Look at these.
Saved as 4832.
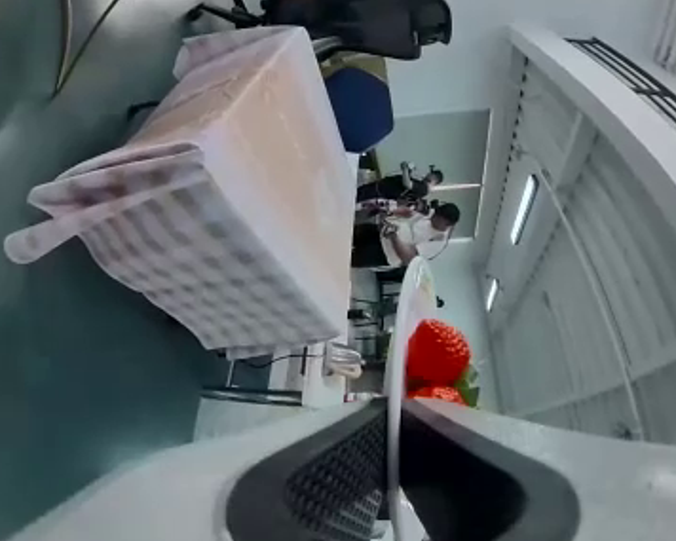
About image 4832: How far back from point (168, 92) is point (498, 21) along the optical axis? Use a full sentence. From the camera, point (498, 21) is more distant than point (168, 92) by 57.9 inches.
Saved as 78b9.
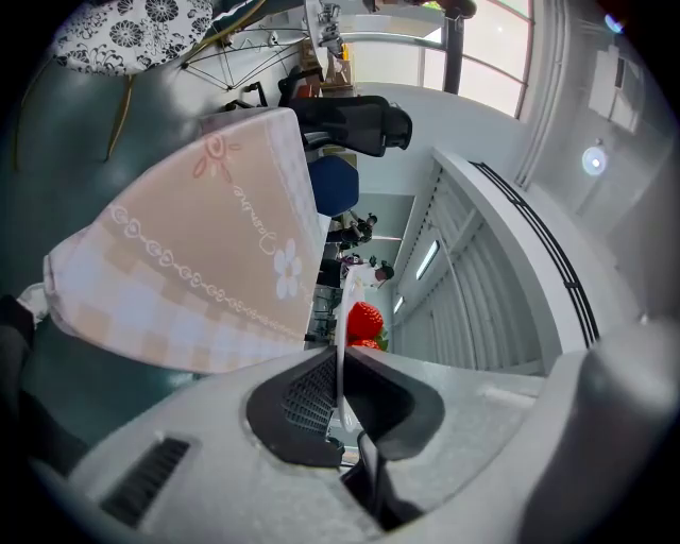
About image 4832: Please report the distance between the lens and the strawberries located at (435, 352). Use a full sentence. The distance between the lens and the strawberries located at (435, 352) is 5.0 inches.
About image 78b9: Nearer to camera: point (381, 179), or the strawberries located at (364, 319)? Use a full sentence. In the depth comparison of point (381, 179) and the strawberries located at (364, 319), the closer one is the strawberries located at (364, 319).
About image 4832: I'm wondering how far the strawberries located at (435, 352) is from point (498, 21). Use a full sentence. The real-world distance between point (498, 21) and the strawberries located at (435, 352) is approximately 168.9 inches.
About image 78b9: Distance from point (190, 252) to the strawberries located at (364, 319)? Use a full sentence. The direct distance between the strawberries located at (364, 319) and point (190, 252) works out to 8.6 inches.
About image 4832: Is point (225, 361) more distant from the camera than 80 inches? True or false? false
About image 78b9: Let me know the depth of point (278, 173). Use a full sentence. Measured from the camera, point (278, 173) is 13.5 inches away.
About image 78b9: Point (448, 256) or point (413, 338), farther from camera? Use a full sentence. Comparing point (413, 338) and point (448, 256), the more distant object is point (413, 338).
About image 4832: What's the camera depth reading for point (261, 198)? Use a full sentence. Along the camera's viewing axis, point (261, 198) is 17.9 inches out.
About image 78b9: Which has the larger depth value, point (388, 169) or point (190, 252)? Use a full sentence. Comparing point (388, 169) with point (190, 252), the object at greater depth is point (388, 169).
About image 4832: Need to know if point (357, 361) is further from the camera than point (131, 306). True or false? true
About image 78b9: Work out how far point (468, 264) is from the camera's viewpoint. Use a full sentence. From the lens, point (468, 264) is about 86.0 inches away.
